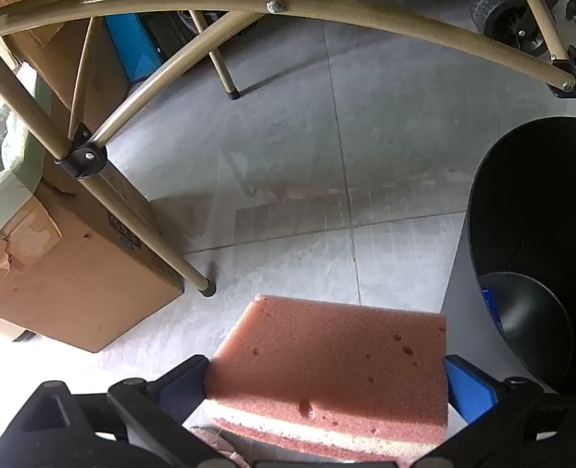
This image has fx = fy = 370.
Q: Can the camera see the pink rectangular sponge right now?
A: Yes.
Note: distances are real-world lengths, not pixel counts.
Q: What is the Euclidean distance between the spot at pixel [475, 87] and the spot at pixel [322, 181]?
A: About 14.1 inches.
